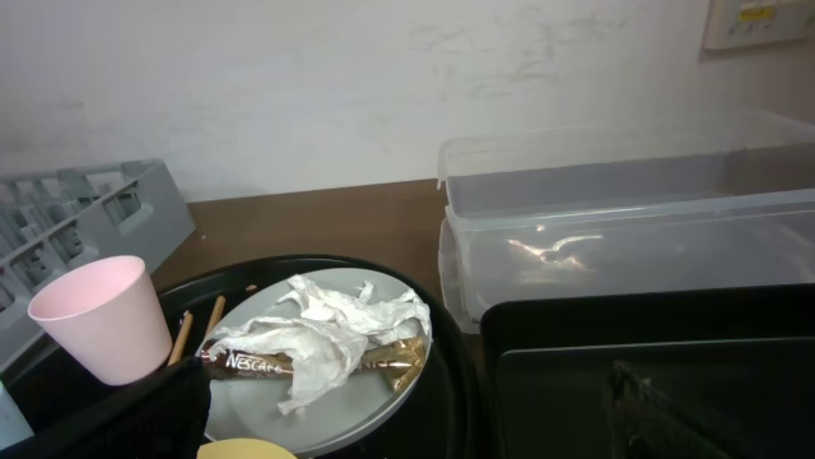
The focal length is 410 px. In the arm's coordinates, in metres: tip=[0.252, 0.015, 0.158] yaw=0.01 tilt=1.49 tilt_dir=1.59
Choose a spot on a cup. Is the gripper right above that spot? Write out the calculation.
Cup: at (97, 310)
Going straight down, the gripper lands: below the image
Error right in the image: about -0.227 m
Error up in the image: about 0.154 m
Image right, in the arm's axes = (cos(yaw), sin(yaw)) = (cos(0.01), sin(0.01)) = (1.000, 0.010)
Image up, in the arm's axes = (-sin(yaw), cos(yaw)) = (-0.010, 1.000)
Move = error right * image right + error up * image up = -0.227 * (1.000, 0.010) + 0.154 * (-0.010, 1.000) = (-0.229, 0.152) m
Goal = tip + move = (0.252, 0.015) + (-0.229, 0.152) = (0.023, 0.167) m
Distance to move = sqrt((-0.229)^2 + 0.152^2) = 0.275 m
Lined up (within 0.02 m)? 0.275 >= 0.02, so no
